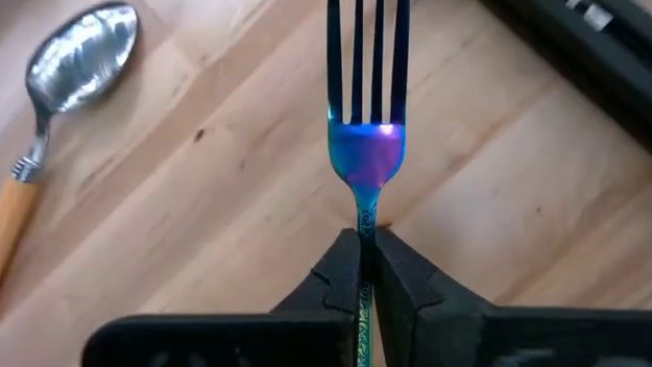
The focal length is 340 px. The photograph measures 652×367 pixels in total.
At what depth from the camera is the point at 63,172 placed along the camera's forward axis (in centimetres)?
16.8

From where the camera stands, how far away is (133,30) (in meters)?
0.162

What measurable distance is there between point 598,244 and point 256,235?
127 millimetres

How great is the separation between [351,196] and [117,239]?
0.368ft

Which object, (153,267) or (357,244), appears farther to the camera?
(153,267)

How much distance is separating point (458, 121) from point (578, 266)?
0.216 ft

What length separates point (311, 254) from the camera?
137mm

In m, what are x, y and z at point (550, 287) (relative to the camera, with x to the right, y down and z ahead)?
(0.079, 0.037, 0.117)

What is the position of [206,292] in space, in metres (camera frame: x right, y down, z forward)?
(-0.052, 0.047, 0.147)

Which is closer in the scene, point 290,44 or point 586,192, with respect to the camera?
point 586,192

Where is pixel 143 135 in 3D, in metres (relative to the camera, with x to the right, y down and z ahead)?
(-0.085, -0.023, 0.158)

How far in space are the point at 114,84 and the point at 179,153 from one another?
5.1 cm

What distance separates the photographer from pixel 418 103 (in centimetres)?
13.0

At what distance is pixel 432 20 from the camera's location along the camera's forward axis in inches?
5.14

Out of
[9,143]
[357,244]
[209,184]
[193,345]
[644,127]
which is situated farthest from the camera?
[9,143]

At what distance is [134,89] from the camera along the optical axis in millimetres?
161

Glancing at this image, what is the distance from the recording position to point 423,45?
0.429 ft

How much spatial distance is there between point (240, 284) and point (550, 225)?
122 mm

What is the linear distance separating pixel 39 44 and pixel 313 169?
0.160 metres

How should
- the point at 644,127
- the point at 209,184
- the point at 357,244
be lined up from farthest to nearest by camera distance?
the point at 209,184
the point at 644,127
the point at 357,244

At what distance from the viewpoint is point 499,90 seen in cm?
12.4

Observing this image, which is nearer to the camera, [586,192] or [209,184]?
[586,192]

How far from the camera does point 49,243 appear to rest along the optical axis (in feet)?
0.550
